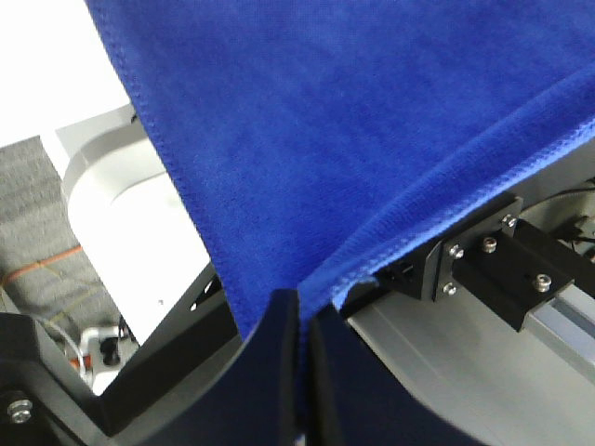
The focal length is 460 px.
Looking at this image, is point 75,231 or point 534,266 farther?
point 75,231

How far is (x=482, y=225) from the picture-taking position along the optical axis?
1.032 ft

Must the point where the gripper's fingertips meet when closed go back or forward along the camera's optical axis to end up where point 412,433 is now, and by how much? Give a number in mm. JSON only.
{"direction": "back", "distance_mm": 60}

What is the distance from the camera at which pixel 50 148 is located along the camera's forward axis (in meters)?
0.41

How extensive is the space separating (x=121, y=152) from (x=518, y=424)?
381 millimetres

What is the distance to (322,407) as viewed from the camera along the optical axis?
69 millimetres

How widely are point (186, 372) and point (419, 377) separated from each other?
206mm

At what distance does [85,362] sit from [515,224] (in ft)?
3.99

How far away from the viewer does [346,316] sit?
40.6 cm

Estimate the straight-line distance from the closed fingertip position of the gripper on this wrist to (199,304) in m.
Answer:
0.21

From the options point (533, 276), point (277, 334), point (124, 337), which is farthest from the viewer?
point (124, 337)

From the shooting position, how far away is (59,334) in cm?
119.4

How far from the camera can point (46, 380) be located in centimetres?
19.2

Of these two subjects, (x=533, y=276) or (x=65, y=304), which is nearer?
(x=533, y=276)

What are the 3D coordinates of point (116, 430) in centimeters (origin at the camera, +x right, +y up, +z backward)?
(-9.3, -11.8, -24.0)

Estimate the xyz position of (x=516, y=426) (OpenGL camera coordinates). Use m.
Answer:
(0.165, -0.167, -0.347)

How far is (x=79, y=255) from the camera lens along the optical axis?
3.591 ft

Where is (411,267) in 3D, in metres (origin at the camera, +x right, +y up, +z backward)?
(0.082, -0.046, -0.328)

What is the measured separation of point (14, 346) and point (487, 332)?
13.95 inches

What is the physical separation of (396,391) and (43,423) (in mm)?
184

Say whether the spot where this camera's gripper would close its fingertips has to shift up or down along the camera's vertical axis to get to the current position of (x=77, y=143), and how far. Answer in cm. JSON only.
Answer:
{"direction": "up", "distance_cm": 8.3}

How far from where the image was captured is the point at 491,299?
309 millimetres

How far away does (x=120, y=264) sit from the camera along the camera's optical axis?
0.47m

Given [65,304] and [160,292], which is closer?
[160,292]

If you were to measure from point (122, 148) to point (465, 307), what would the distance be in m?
0.33

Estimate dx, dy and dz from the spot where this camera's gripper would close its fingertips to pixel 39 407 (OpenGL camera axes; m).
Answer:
(-0.106, -0.053, -0.070)

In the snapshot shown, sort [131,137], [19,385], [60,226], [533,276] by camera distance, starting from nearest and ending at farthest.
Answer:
[19,385] → [533,276] → [131,137] → [60,226]
